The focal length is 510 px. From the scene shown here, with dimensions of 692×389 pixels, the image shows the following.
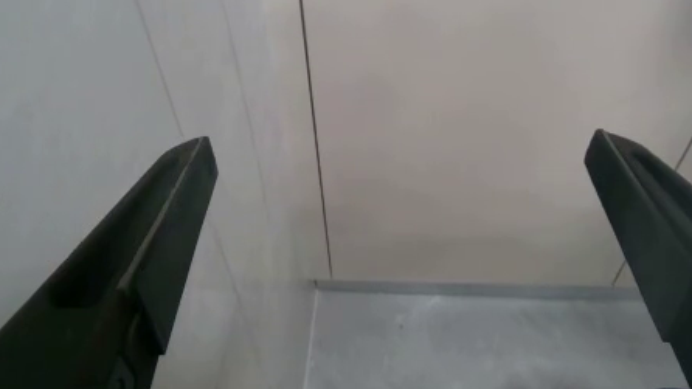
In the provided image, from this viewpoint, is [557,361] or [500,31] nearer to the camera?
[500,31]

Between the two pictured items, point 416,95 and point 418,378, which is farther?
point 418,378

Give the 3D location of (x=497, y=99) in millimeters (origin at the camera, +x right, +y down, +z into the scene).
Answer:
(156, -97, 513)

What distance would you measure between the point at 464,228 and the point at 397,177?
0.374 feet

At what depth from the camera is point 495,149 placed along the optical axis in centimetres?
54.8

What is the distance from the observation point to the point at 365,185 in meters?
0.592

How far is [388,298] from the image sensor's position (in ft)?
2.496

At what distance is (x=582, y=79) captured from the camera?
1.656 feet

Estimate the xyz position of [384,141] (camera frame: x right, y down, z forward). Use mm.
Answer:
(42, -57, 544)

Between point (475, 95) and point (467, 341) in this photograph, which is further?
point (467, 341)

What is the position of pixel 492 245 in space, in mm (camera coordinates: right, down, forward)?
(187, 65, 641)

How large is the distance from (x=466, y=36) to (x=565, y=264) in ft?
1.171

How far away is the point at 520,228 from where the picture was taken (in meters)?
0.621

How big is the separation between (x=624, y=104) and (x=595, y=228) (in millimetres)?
175

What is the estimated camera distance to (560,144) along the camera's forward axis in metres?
0.550

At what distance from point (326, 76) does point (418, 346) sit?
423mm

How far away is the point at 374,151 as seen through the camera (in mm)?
553

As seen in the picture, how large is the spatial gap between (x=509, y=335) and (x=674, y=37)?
1.484 feet

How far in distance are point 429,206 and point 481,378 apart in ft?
0.858

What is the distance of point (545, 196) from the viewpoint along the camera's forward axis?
593 millimetres

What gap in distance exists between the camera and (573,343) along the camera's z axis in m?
0.725
